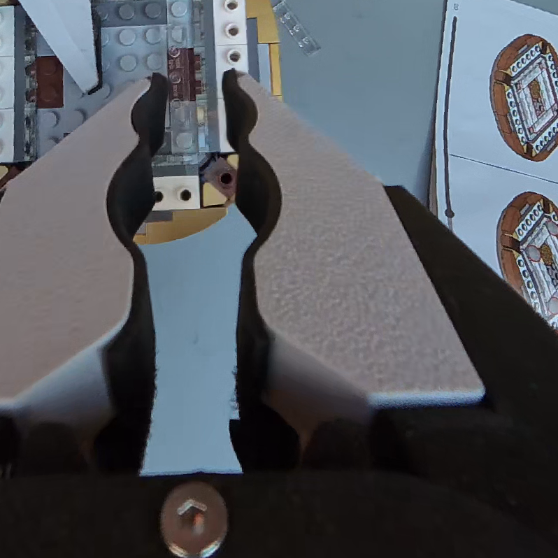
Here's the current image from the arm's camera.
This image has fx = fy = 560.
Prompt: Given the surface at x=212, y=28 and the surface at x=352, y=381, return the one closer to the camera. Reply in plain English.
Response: The surface at x=352, y=381, I think.

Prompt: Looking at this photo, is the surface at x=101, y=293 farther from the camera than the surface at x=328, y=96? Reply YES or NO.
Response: NO

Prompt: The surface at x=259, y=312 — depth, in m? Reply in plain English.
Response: Roughly 0.078 metres from the viewpoint.

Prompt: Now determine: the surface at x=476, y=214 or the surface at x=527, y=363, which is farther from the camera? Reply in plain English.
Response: The surface at x=476, y=214 is further.

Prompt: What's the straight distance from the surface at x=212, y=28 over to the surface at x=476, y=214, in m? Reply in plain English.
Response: Somewhere around 0.189 metres.

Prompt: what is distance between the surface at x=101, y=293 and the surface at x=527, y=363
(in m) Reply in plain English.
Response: They're about 0.054 metres apart.

